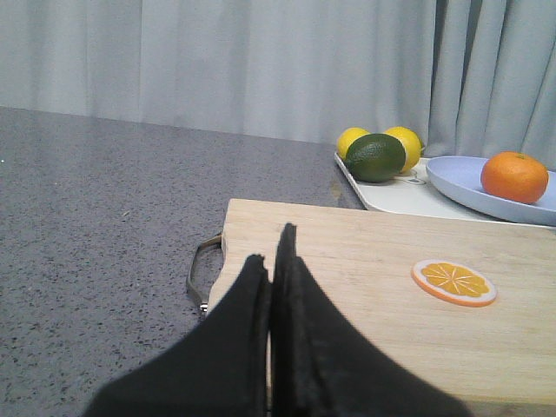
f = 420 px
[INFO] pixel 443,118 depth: 30.5 inches
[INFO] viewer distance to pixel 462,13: 28.0 inches
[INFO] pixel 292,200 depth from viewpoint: 18.9 inches
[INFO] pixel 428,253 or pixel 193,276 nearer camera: pixel 193,276
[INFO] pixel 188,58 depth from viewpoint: 28.5 inches
